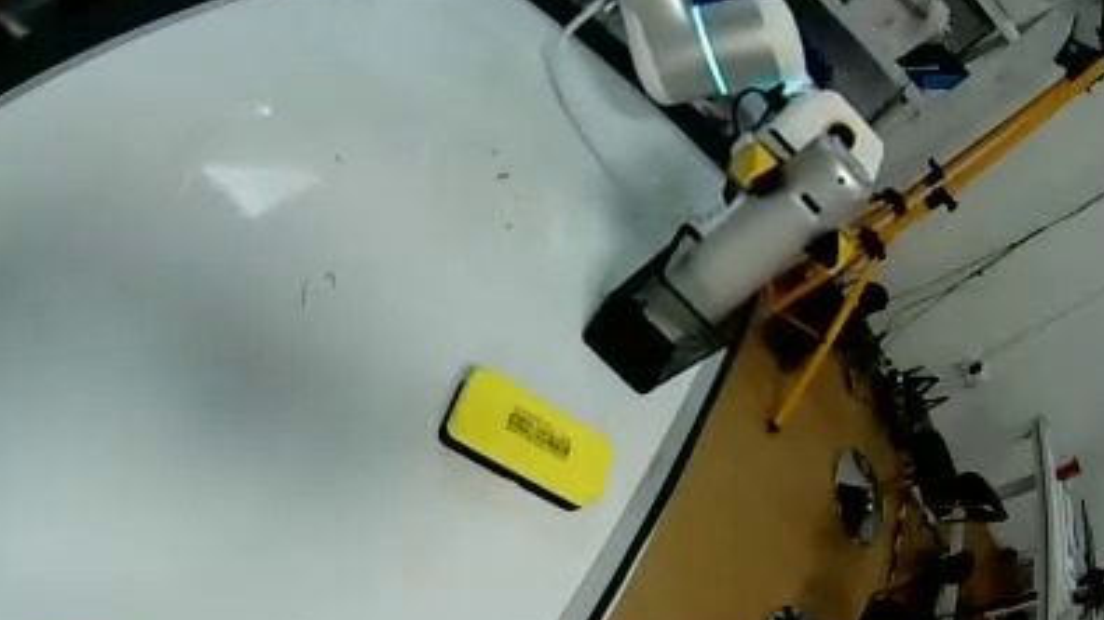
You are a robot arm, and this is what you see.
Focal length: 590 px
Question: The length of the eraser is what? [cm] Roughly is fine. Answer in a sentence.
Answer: Lengthwise, the eraser comes in at around 12 centimetres.

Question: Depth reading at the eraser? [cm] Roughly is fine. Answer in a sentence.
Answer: Measured from the camera, the eraser is 36 centimetres away.

